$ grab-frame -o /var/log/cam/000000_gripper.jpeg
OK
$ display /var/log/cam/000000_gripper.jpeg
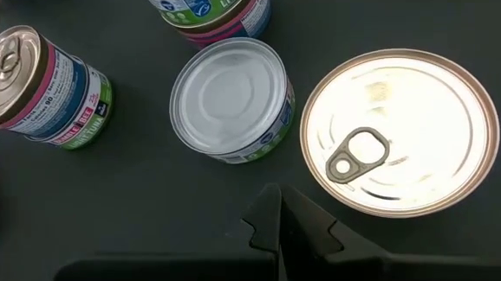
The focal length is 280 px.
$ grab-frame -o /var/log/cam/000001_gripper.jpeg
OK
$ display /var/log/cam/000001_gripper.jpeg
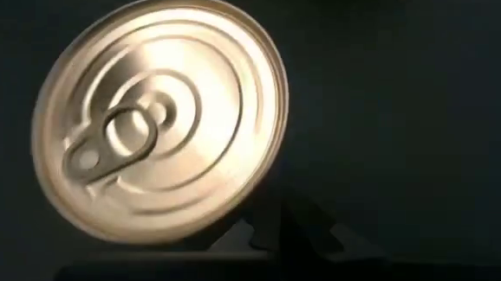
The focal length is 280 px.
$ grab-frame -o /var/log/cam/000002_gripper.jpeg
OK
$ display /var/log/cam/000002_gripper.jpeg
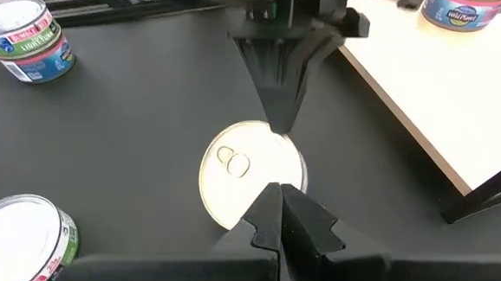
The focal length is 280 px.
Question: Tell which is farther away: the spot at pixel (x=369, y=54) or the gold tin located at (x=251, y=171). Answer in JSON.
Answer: {"estimate": "spot at pixel (x=369, y=54)"}

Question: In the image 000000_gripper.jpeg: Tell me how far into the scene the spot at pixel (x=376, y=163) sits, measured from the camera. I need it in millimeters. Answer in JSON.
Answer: {"estimate_mm": 133}

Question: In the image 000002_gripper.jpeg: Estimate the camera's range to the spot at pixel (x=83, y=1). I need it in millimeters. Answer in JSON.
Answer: {"estimate_mm": 491}

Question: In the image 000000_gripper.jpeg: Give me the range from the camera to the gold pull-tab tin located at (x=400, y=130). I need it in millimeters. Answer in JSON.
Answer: {"estimate_mm": 134}

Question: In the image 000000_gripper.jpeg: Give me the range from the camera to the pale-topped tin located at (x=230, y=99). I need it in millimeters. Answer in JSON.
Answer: {"estimate_mm": 185}

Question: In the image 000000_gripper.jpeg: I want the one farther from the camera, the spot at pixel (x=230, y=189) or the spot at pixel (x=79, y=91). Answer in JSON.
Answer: {"estimate": "spot at pixel (x=79, y=91)"}

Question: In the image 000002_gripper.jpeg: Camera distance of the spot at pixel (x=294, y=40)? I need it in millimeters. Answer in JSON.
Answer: {"estimate_mm": 164}

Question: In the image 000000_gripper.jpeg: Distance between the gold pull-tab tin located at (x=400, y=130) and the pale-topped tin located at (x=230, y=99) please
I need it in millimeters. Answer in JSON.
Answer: {"estimate_mm": 101}

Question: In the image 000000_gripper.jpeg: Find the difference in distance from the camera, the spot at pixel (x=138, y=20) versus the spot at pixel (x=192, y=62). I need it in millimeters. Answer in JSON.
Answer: {"estimate_mm": 95}

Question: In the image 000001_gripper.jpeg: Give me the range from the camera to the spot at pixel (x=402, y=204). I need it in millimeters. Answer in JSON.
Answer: {"estimate_mm": 114}

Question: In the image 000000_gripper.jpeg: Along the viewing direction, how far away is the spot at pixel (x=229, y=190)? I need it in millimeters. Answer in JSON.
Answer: {"estimate_mm": 202}

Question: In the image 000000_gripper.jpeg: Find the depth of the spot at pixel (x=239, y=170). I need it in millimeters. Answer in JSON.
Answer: {"estimate_mm": 204}

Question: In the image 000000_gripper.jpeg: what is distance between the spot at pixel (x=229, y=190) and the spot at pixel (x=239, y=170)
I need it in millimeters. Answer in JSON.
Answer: {"estimate_mm": 16}

